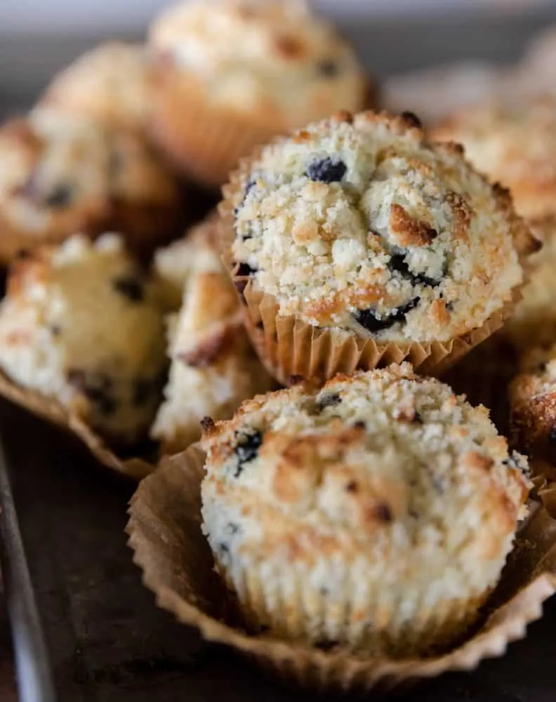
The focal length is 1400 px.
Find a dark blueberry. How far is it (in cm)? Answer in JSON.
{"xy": [384, 321], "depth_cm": 33.9}
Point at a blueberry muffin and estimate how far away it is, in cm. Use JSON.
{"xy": [361, 510], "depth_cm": 29.6}
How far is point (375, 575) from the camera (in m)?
0.297
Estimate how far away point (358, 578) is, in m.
0.297
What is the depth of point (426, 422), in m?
0.317
